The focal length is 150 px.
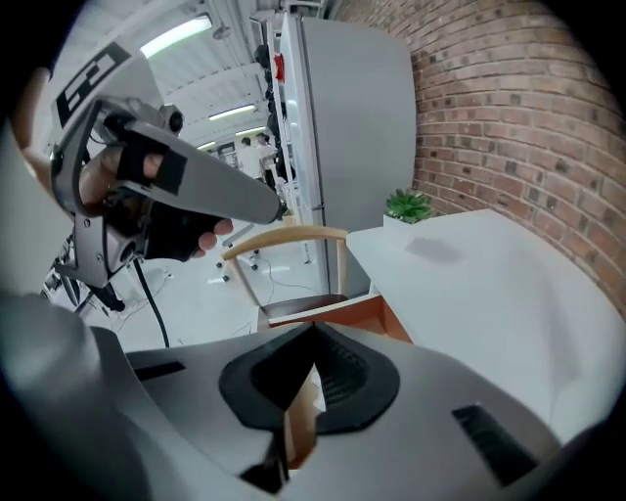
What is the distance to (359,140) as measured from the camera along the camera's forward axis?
0.51 m

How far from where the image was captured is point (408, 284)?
0.529 ft

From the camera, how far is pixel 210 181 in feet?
0.21

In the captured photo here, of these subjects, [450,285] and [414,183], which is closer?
[450,285]

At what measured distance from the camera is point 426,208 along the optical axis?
6.82 inches

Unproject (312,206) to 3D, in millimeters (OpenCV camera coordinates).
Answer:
(-9, -179, 613)

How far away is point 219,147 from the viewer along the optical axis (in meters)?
3.93

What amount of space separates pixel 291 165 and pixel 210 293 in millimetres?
1342

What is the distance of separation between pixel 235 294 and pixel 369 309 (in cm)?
121.8

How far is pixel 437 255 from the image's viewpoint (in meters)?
0.19

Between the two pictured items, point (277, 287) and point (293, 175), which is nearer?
point (293, 175)

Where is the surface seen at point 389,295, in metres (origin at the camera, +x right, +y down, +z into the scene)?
(0.087, 0.053, 0.156)

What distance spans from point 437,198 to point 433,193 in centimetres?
3.4

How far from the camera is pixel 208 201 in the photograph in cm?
6.7

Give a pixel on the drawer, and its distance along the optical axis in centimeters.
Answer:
[336,311], 32.1 centimeters

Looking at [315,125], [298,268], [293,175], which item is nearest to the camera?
[315,125]

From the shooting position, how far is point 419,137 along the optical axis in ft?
1.83

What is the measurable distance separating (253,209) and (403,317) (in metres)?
0.17
